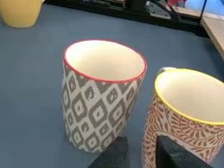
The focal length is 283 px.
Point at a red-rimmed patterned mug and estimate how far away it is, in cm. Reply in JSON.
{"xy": [101, 92], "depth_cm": 25.2}
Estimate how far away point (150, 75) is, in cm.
47.7
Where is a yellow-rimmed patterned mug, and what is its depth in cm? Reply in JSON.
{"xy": [191, 125], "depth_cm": 22.8}
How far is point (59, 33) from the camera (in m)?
0.538
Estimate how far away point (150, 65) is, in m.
0.505
